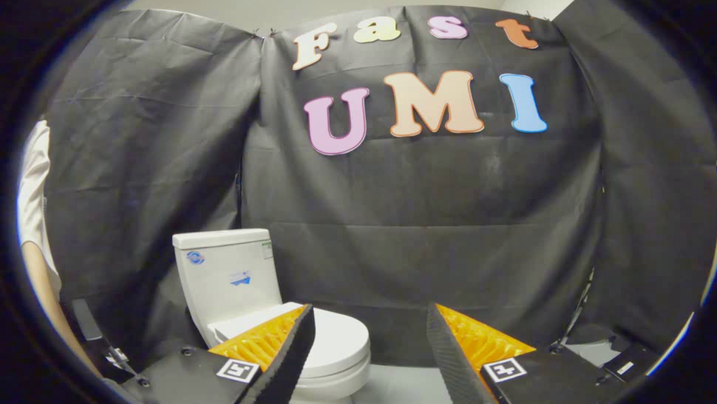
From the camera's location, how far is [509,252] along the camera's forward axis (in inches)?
28.26

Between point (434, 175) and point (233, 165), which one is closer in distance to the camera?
point (434, 175)

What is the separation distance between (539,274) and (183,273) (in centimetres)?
116.6

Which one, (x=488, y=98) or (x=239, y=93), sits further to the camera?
(x=239, y=93)

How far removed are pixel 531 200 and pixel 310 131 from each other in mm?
909

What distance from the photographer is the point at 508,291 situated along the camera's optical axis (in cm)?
70.4

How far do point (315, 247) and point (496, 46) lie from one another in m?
1.25

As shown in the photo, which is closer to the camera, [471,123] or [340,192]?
[471,123]

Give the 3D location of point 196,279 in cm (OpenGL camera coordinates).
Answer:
(-46.1, -23.7, -53.7)

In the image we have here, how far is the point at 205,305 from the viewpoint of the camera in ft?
1.76

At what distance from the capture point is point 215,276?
1.946ft

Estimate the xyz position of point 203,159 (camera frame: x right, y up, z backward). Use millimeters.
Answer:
(-645, 209, -845)

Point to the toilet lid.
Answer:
(335,338)

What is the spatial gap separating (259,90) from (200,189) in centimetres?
63.5

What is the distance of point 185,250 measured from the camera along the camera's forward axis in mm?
526

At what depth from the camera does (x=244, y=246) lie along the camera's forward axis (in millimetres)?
717

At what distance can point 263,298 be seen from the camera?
0.74 meters

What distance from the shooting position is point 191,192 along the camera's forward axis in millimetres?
800
